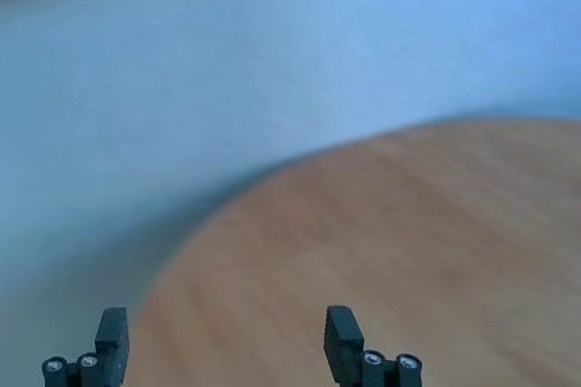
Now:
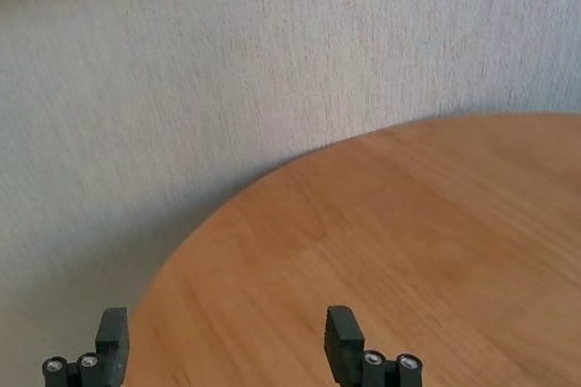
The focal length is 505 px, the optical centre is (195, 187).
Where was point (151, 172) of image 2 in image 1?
[156, 170]
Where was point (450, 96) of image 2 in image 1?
[457, 100]
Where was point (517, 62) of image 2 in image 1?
[525, 66]
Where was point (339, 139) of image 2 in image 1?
[344, 140]
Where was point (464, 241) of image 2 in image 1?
[469, 245]
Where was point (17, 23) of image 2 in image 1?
[24, 17]
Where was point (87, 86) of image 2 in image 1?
[93, 82]
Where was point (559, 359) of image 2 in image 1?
[564, 365]
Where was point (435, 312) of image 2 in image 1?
[438, 314]
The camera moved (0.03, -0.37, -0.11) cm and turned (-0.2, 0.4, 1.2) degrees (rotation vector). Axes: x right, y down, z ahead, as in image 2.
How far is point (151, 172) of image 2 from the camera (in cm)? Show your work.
In image 1: (156, 170)
Lens distortion: small
Corrected for the turn = (156, 170) rotated by (0.2, -0.4, -1.2) degrees = (152, 169)
Parallax in y = 169 - 172 = -3 px, too small to triangulate
Depth by eye ≈ 52.9 cm
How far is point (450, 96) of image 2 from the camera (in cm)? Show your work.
In image 1: (457, 100)
Lens distortion: small
Corrected for the turn = (457, 100) rotated by (0.2, -0.4, -1.2) degrees = (451, 93)
Parallax in y = 93 - 96 = -3 px, too small to triangulate
Depth by eye ≈ 52.4 cm
